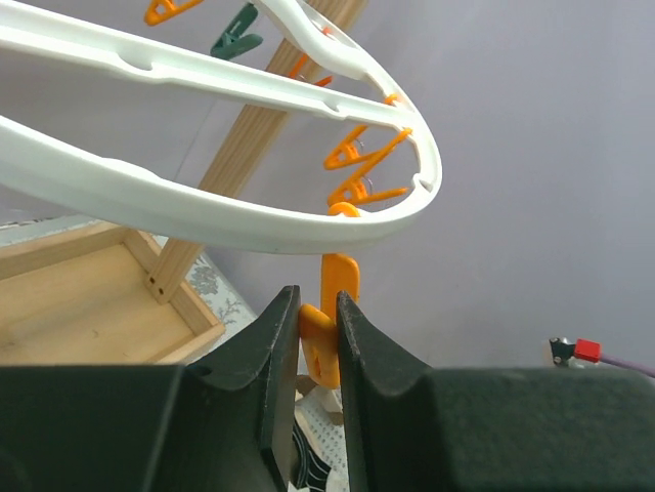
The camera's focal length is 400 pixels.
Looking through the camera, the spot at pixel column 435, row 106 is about 0.50 m away.
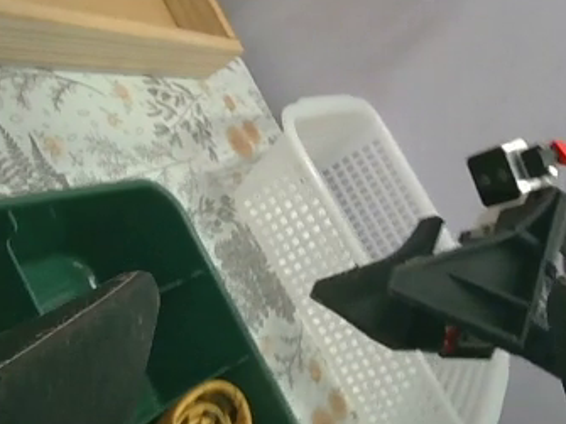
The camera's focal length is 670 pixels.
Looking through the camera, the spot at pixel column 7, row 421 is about 0.09 m away.
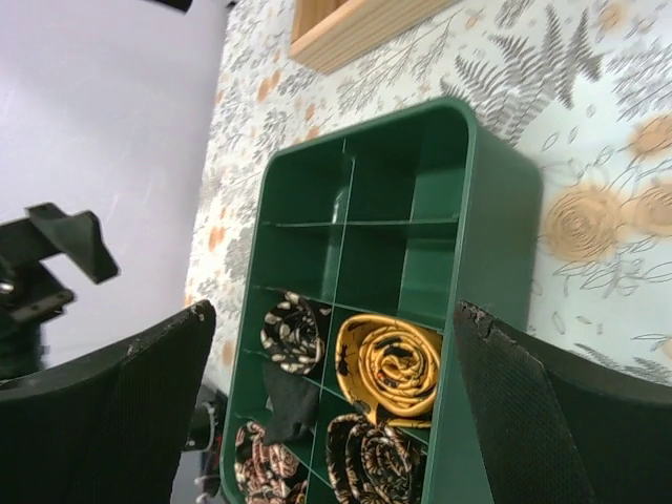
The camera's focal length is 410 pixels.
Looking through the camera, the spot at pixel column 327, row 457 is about 0.27 m away.
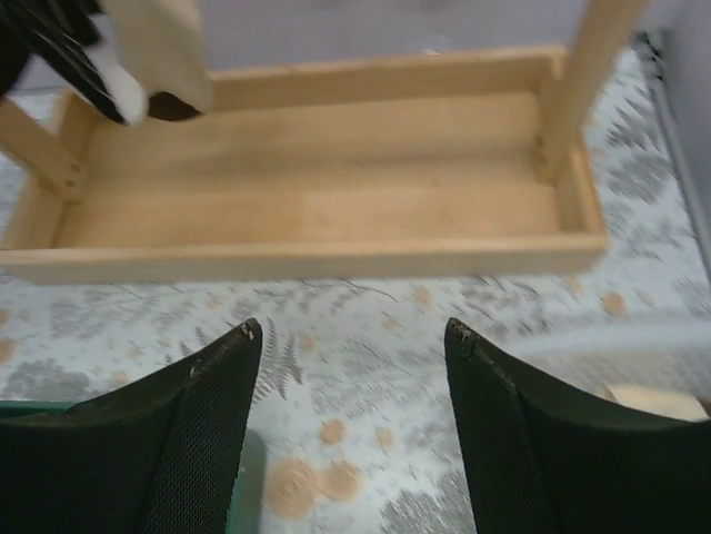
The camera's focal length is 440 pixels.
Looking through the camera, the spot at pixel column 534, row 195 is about 0.43 m away.
